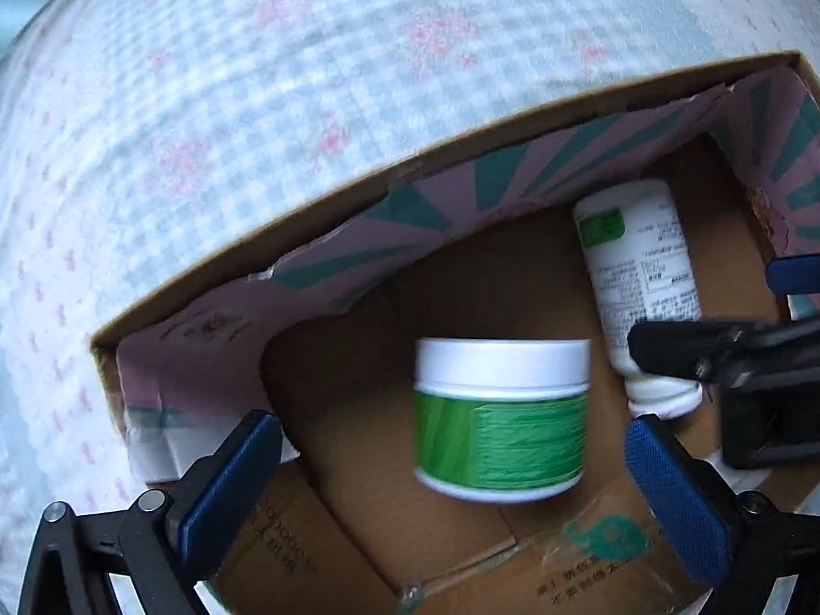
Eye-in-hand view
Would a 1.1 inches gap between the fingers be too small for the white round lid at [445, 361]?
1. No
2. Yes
1. No

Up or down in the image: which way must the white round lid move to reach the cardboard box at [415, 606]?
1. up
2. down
2. down

